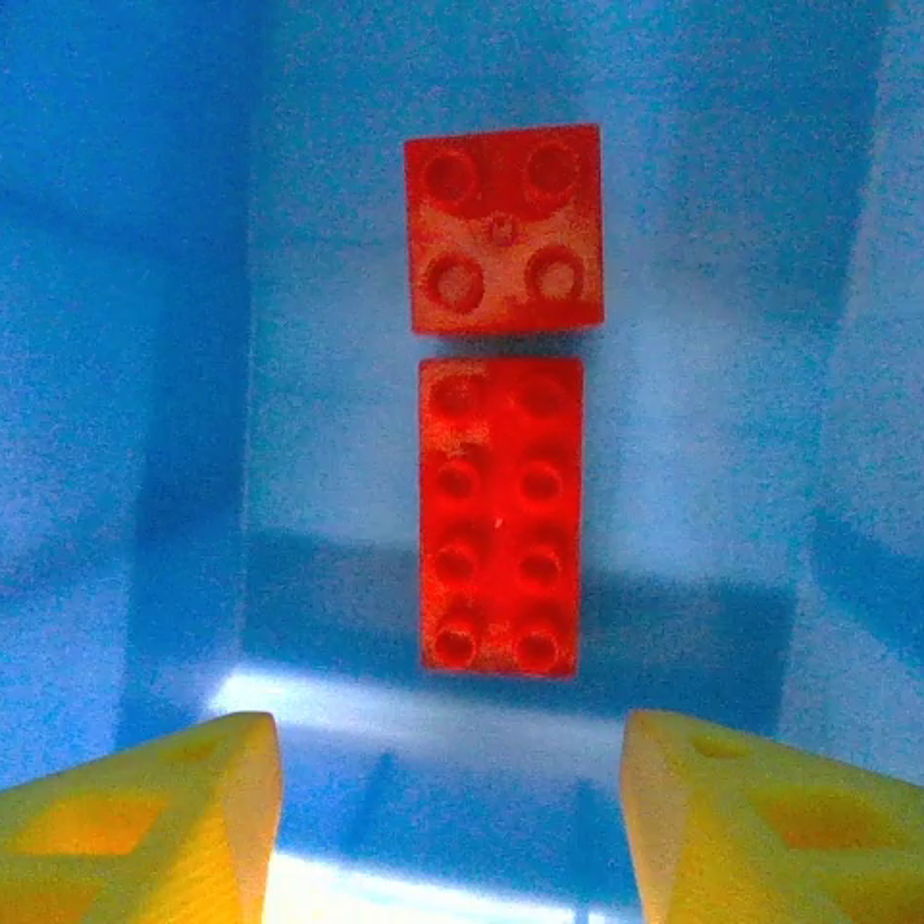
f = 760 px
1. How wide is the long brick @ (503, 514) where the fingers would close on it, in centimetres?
Roughly 3.1 cm
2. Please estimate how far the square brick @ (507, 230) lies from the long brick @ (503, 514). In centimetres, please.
Roughly 5.4 cm
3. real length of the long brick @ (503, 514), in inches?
Roughly 2.5 in
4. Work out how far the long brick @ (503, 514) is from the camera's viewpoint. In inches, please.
Roughly 5.8 in
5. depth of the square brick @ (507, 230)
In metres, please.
Roughly 0.119 m
